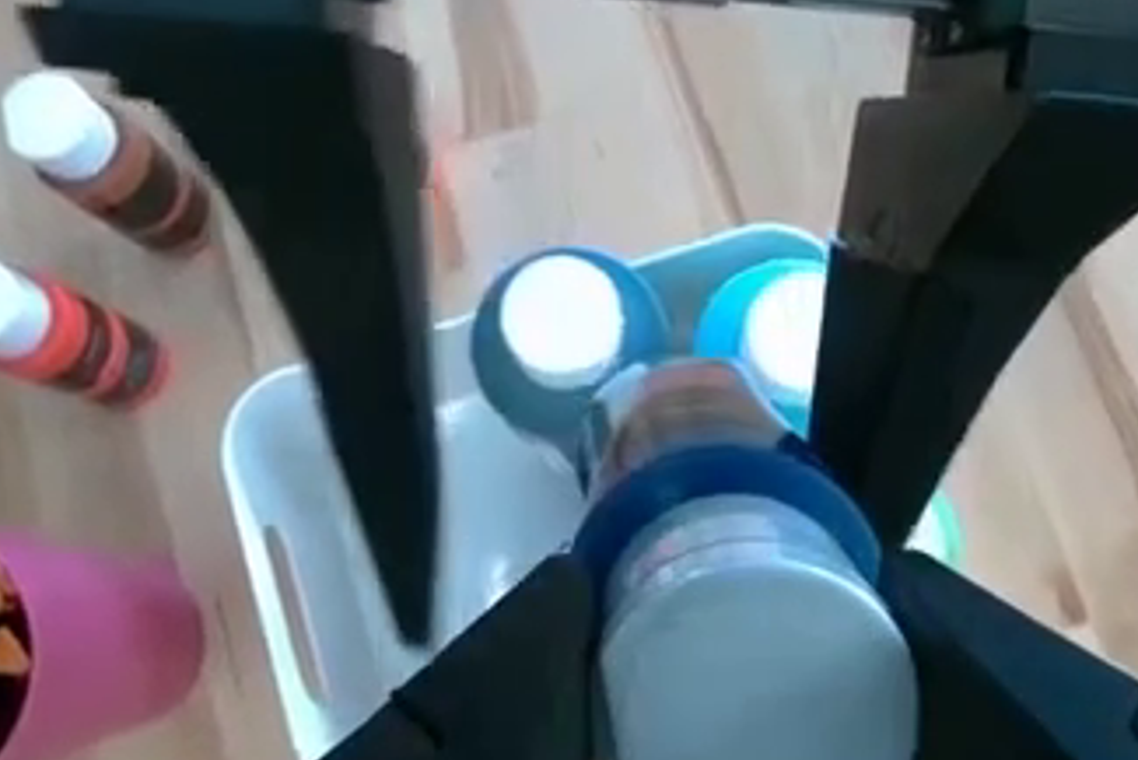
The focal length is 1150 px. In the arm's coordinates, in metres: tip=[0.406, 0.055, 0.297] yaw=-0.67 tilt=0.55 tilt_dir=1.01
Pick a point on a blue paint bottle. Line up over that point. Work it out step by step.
Blue paint bottle: pixel (730, 621)
Where the gripper would land: (764, 610)
Gap right in the image ≈ -0.003 m
Gap up in the image ≈ -0.001 m
Image right, in the arm's axes = (cos(yaw), sin(yaw)) = (cos(-0.67), sin(-0.67)) = (0.784, -0.621)
Image up, in the arm's axes = (-sin(yaw), cos(yaw)) = (0.621, 0.784)
Move = gap right × image right + gap up × image up = -0.003 × (0.784, -0.621) + (-0.001) × (0.621, 0.784) = (-0.003, 0.001) m
New position = tip + move = (0.406, 0.055) + (-0.003, 0.001) = (0.403, 0.056) m
Distance to move = √((-0.003)² + 0.001²) = 0.003 m
Lined up before the move (within 0.02 m)? 0.003 < 0.02, so yes
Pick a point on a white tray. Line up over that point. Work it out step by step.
White tray: pixel (292, 499)
Where the gripper would land: (764, 610)
Gap right in the image ≈ -0.148 m
Gap up in the image ≈ 0.041 m
Image right, in the arm's axes = (cos(yaw), sin(yaw)) = (cos(-0.67), sin(-0.67)) = (0.784, -0.621)
Image up, in the arm's axes = (-sin(yaw), cos(yaw)) = (0.621, 0.784)
Move = gap right × image right + gap up × image up = -0.148 × (0.784, -0.621) + 0.041 × (0.621, 0.784) = (-0.091, 0.124) m
New position = tip + move = (0.406, 0.055) + (-0.091, 0.124) = (0.315, 0.179) m
Distance to move = √((-0.091)² + 0.124²) = 0.154 m
Lined up before the move (within 0.02 m)? 0.154 ≥ 0.02, so no
